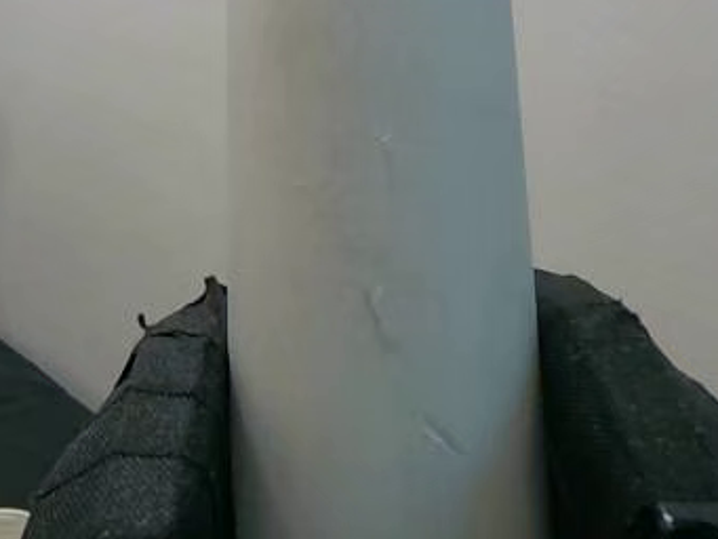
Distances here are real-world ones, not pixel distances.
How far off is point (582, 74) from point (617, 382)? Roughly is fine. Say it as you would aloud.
Seventeen inches.
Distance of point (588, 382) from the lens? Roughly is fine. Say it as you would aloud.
Three inches.
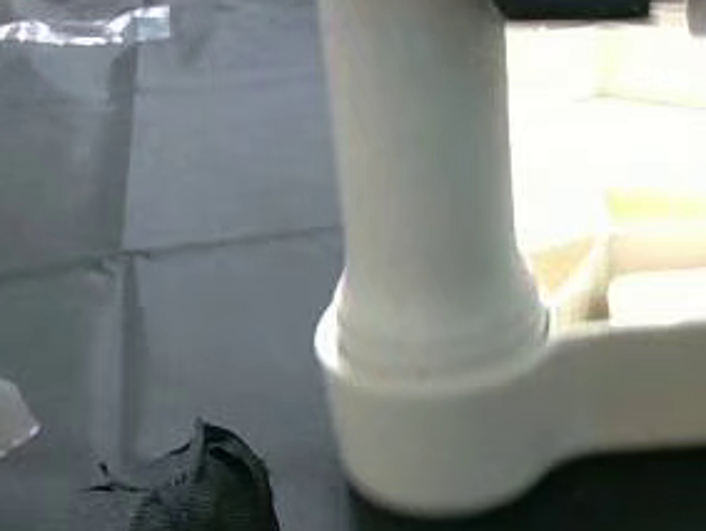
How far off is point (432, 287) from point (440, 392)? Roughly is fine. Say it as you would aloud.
One inch.
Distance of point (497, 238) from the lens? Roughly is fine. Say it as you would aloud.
Eight inches.
